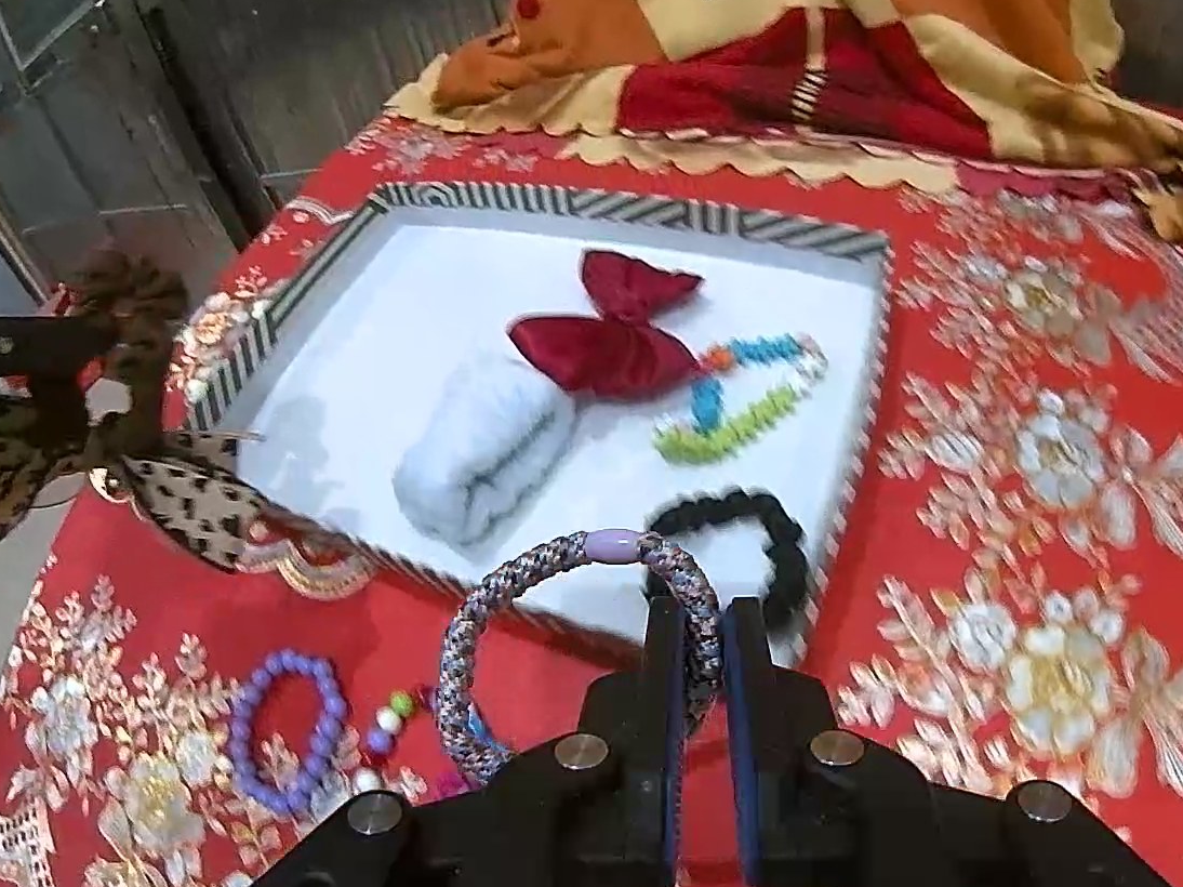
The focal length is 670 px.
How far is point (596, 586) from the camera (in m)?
0.26
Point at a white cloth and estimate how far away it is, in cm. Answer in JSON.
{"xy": [493, 440], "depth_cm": 26.1}
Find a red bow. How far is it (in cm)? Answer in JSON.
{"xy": [613, 353], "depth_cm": 29.5}
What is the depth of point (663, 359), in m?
0.30
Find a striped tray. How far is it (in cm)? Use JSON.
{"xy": [336, 378], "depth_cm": 34.0}
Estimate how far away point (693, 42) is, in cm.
46.8
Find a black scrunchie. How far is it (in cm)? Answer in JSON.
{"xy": [696, 514], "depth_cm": 26.0}
